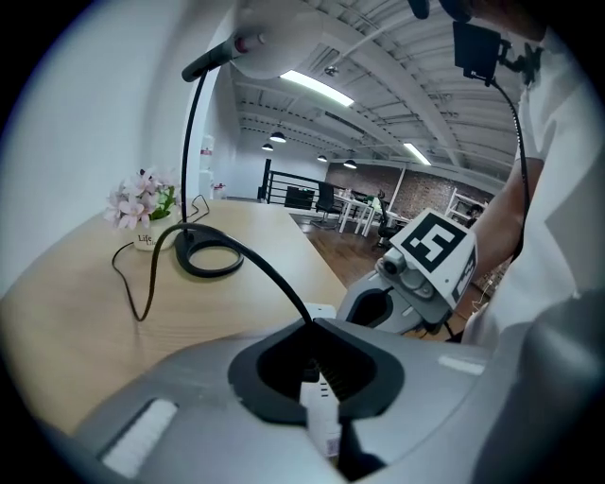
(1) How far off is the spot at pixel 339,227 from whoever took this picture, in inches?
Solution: 126.0 inches
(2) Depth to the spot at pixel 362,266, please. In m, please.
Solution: 1.904 meters
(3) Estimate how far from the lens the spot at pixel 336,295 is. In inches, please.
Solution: 11.6 inches
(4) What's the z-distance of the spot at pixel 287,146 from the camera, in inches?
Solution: 165.0 inches
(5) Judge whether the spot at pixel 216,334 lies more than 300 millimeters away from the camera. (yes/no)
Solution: no
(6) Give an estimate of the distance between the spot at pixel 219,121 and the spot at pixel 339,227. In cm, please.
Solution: 323.2 centimeters
